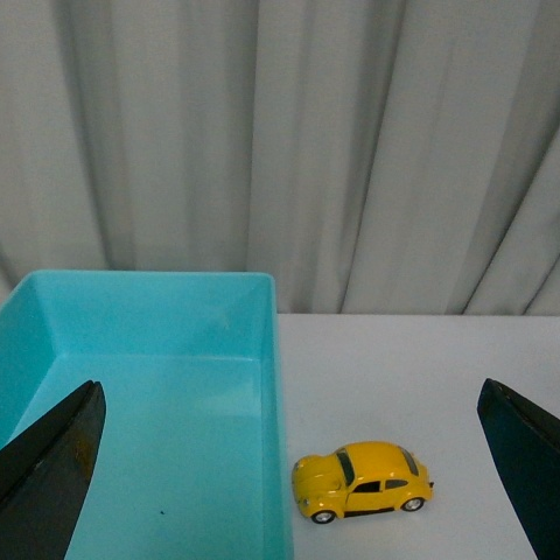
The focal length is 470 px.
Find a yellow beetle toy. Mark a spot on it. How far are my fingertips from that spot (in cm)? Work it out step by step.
Where the fingertips would meet: at (283, 384), depth ≈ 10.2 cm
Yellow beetle toy: at (362, 481), depth ≈ 33.1 cm
Ahead = object depth − fingertip depth = 33.1 − 10.2 = 22.9 cm
Right of the fingertips ≈ 7.7 cm
Down from the fingertips ≈ 11.7 cm
Total distance = √(ahead² + right² + down²) = √(22.9² + 7.7² + 11.7²) = 26.8 cm
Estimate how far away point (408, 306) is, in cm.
56.8
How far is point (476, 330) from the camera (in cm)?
55.6
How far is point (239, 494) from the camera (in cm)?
35.9
